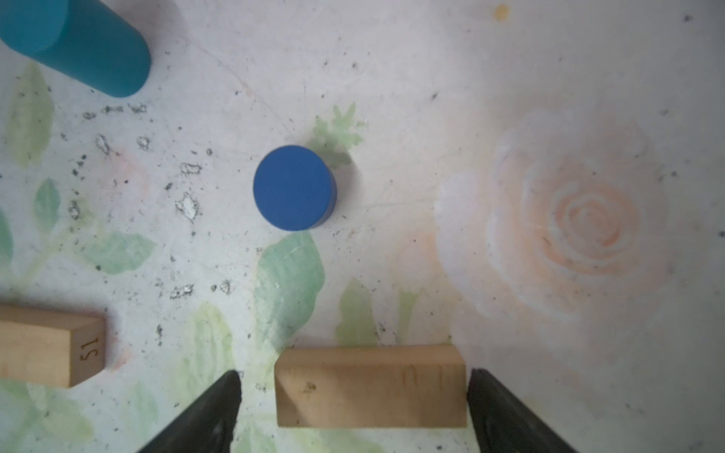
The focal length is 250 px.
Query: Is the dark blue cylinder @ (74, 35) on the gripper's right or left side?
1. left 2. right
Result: 1. left
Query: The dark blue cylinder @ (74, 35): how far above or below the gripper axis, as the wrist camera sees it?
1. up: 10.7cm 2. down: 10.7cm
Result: 1. up: 10.7cm
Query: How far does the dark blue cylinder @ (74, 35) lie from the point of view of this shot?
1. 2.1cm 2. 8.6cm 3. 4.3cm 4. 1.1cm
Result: 2. 8.6cm
